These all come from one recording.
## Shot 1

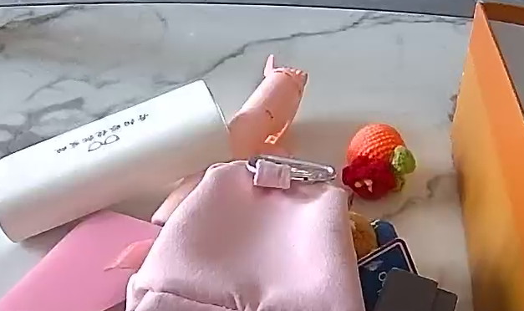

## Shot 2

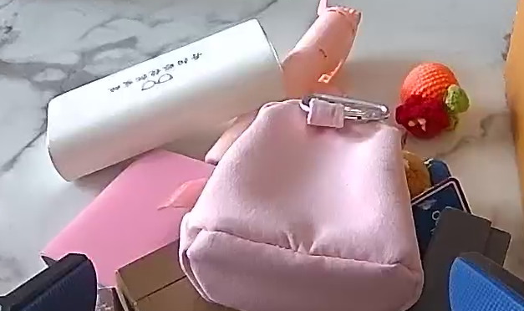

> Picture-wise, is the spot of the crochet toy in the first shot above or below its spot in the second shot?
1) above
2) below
2)
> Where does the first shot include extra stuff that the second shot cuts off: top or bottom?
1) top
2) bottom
1)
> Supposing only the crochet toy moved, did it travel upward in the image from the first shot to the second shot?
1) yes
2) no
1)
